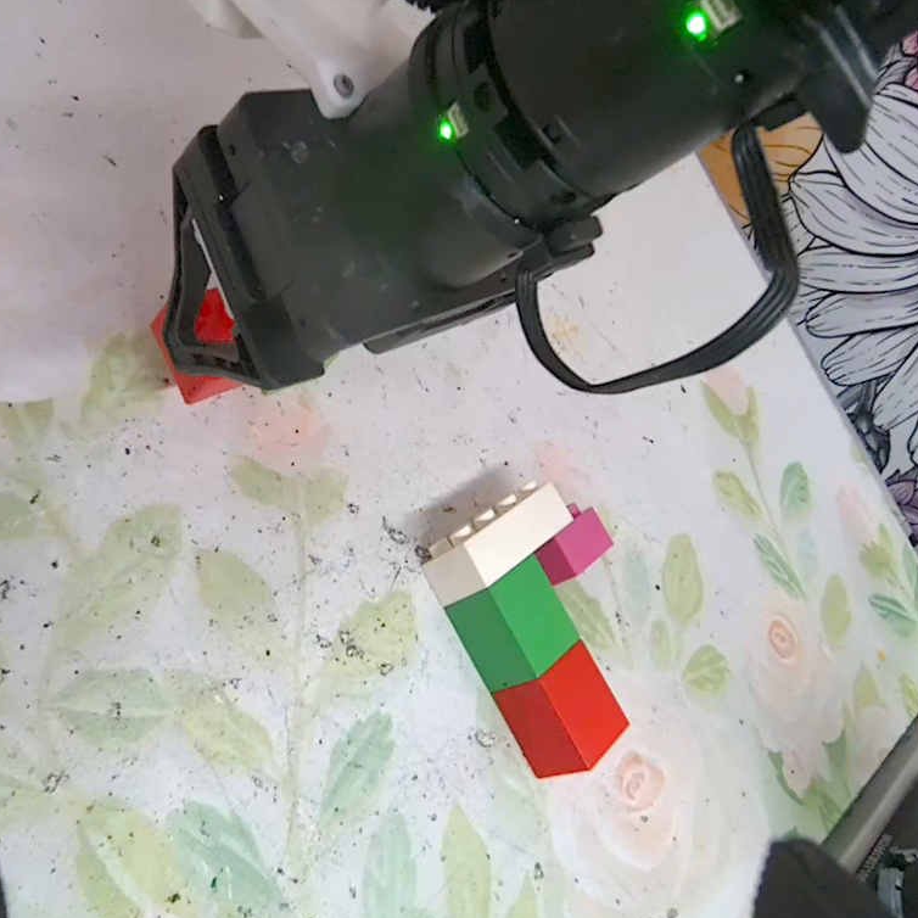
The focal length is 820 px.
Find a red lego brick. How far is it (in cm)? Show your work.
Location: (559, 711)
Opposite edges: (518, 742), (610, 690)
Apparent size = √((610 - 518)² + (742 - 690)²) = 106 px
True size ≈ 4.3 cm
Distance from the camera = focal length · true size / apparent size = 820 · 4.3 / 106 = 33.3 cm
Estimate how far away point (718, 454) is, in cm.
50.4
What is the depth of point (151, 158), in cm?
36.6
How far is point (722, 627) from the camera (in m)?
0.45
